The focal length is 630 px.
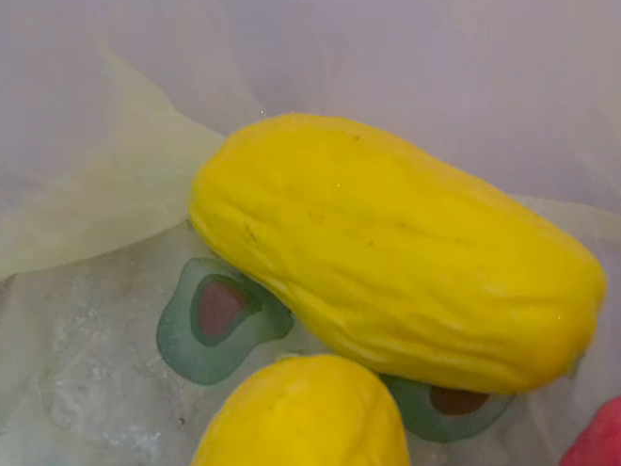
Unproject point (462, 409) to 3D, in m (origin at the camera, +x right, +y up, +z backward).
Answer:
(0.043, -0.048, -0.178)

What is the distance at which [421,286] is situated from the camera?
6.15 inches

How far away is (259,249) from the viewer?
181 mm

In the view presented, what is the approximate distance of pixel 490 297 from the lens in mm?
152

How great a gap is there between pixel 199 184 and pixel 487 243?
8.7cm

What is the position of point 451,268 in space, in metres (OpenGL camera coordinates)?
(0.034, -0.009, -0.156)

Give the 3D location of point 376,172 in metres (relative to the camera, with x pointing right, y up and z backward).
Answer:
(0.017, 0.014, -0.174)

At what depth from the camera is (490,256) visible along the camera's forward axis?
156mm

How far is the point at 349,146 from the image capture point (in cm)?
18.1

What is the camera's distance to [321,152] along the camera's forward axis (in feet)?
0.591

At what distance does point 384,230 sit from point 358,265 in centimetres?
1.1

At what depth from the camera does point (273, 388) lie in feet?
0.339

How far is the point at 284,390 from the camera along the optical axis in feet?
0.337

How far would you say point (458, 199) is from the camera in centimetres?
16.6
